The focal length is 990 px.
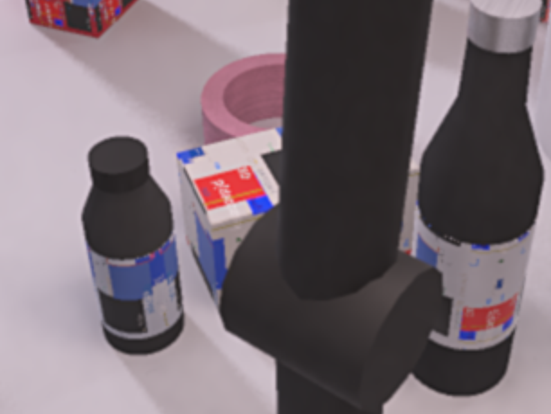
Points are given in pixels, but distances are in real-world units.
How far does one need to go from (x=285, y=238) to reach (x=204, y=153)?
0.812 ft

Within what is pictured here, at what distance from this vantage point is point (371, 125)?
12.02 inches

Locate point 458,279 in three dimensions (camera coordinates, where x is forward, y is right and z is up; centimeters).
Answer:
(48.3, 8.9, -3.6)

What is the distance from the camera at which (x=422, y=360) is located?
53.7 centimetres

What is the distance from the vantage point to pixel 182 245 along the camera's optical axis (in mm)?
635

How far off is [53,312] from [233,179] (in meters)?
0.13

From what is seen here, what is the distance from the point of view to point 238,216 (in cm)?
54.7

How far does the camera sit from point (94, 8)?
79.7 centimetres

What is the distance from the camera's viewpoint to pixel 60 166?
69.6 centimetres

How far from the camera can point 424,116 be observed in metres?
0.73

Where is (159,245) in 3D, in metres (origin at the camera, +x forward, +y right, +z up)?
(0.523, -0.060, -0.020)

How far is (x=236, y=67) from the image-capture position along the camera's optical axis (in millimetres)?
697
